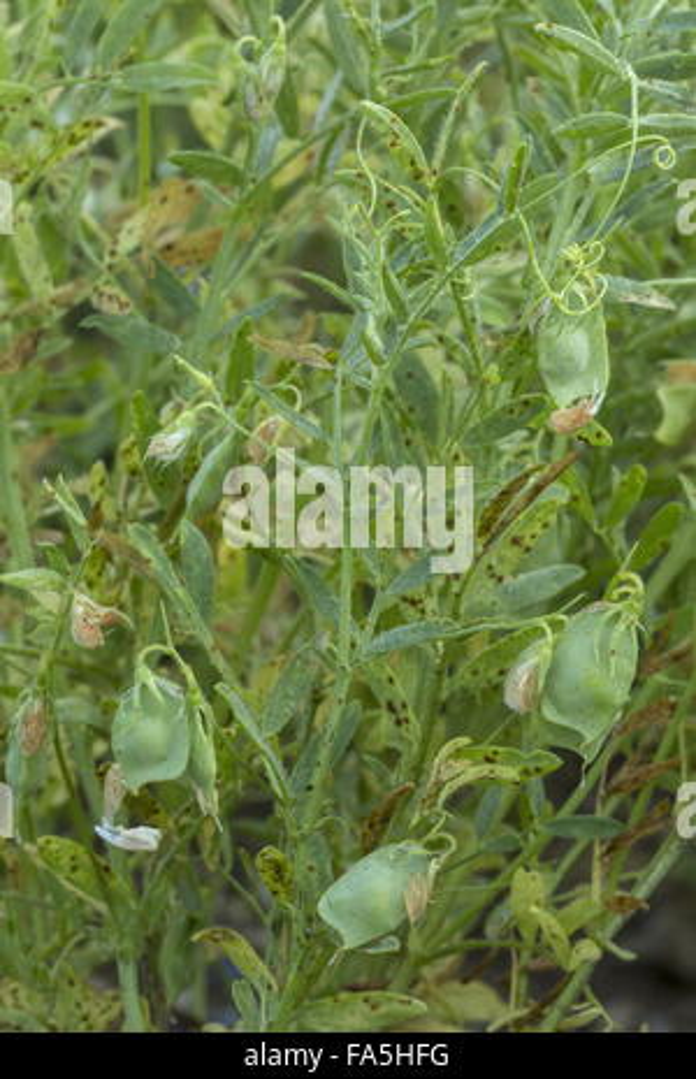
What's the spatial distance between the small white flower @ (x=131, y=836) and the green seed pod @ (x=590, y=676) in inches? A rough figure will do. Reply in plain English.

Close to 2 inches.

Is the breadth of the green seed pod @ (x=590, y=676) smaller than 0.72 inches? Yes or no?

Yes.

So how far away from us is the green seed pod @ (x=590, y=676) in this picture in inches? A rough figure will do. Reply in plain English.

Maybe 10 inches.

